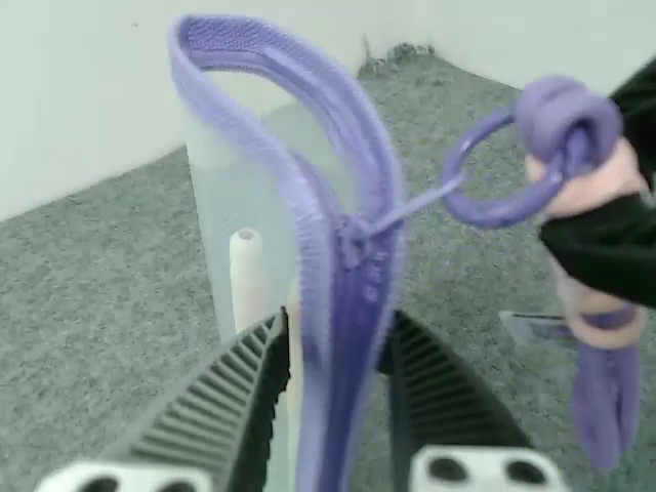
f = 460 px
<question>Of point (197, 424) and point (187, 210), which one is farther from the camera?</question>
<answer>point (187, 210)</answer>
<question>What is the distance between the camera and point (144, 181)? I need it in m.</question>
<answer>0.454 metres</answer>
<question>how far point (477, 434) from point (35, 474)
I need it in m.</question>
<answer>0.264 metres</answer>
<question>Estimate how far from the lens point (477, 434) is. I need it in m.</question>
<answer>0.081 metres</answer>
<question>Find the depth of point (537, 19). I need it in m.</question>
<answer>0.565 metres</answer>
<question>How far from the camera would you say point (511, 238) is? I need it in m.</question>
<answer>0.396 metres</answer>
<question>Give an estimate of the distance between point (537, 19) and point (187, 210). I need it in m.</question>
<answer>0.477 metres</answer>
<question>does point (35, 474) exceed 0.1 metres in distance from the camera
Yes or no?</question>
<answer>yes</answer>
